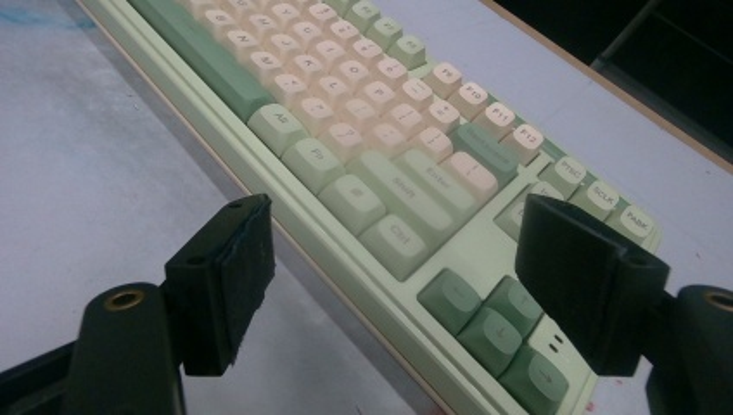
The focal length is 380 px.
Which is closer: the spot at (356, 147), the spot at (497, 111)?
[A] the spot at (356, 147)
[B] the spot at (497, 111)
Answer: [A] the spot at (356, 147)
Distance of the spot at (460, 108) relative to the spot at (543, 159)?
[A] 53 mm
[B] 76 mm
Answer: [A] 53 mm
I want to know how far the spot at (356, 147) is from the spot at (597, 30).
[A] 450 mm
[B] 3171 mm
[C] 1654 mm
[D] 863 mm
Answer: [C] 1654 mm
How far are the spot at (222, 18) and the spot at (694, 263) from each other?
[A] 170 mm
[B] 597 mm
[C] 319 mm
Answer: [C] 319 mm
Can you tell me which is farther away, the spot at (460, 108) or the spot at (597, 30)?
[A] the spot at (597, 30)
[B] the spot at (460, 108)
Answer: [A] the spot at (597, 30)
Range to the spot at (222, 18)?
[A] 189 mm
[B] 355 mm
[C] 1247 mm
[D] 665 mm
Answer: [A] 189 mm
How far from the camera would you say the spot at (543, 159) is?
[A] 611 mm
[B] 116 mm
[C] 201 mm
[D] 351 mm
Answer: [C] 201 mm
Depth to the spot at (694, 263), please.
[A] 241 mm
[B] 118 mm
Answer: [A] 241 mm
